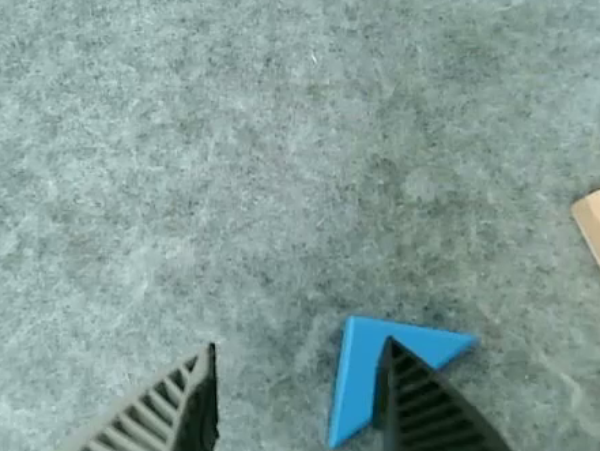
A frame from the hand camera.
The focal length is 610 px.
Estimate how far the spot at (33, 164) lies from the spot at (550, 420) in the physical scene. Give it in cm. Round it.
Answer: about 16 centimetres
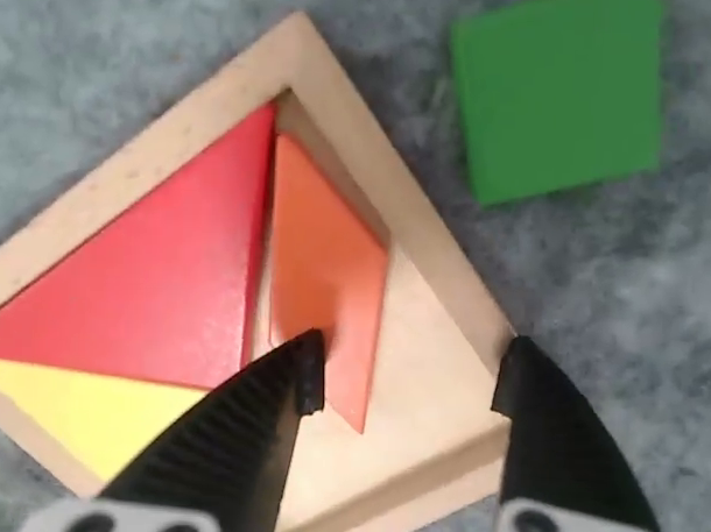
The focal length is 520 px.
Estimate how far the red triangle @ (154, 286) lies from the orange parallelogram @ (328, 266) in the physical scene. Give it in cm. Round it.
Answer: about 4 centimetres
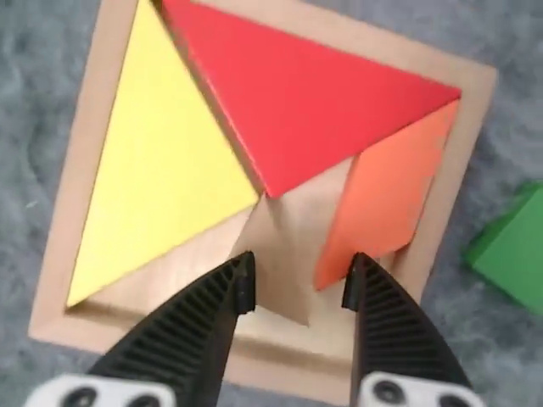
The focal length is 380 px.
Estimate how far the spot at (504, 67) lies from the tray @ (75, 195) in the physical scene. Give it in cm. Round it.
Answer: about 15 centimetres
